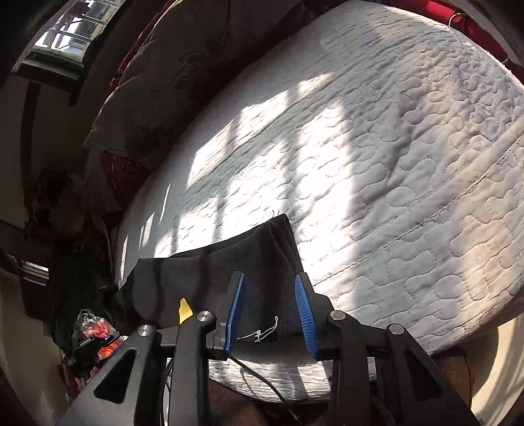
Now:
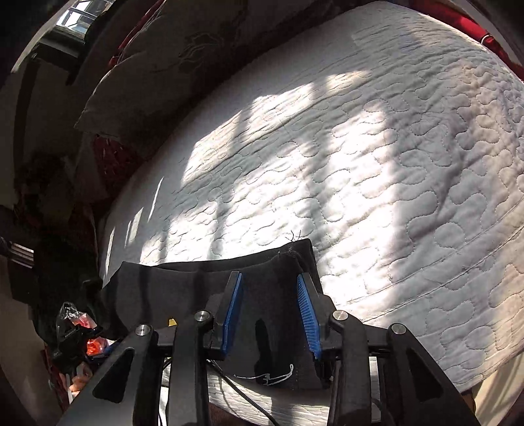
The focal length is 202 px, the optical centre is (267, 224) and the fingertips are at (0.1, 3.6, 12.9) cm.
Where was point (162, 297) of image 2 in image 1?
[174, 283]
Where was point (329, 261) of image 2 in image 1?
[303, 230]
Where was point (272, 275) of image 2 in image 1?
[259, 248]
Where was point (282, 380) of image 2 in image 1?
[270, 332]
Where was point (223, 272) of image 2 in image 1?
[222, 251]
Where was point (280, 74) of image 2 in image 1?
[262, 84]
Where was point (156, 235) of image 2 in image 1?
[167, 233]
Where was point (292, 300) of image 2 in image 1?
[274, 267]
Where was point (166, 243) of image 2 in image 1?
[176, 238]
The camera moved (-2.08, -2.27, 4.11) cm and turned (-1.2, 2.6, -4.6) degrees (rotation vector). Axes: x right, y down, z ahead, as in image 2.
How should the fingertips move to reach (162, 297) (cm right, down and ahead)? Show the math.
In image 1: (174, 283)
Lens distortion: too large to triangulate
Depth ≈ 21.0 cm
Right of the camera ≈ -12.7 cm
Down from the camera ≈ 8.9 cm
Offset = (right, down, depth) - fingertips = (-12.7, 8.9, 21.0) - (0.1, 3.6, 12.9) = (-12.8, 5.3, 8.1) cm
Would the fingertips close on that exact spot? no
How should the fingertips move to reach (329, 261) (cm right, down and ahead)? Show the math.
In image 1: (303, 230)
Lens distortion: too large to triangulate
Depth ≈ 13.4 cm
Right of the camera ≈ 4.4 cm
Down from the camera ≈ 2.5 cm
Offset = (right, down, depth) - fingertips = (4.4, 2.5, 13.4) - (0.1, 3.6, 12.9) = (4.3, -1.1, 0.5) cm
Would the fingertips close on that exact spot? maybe
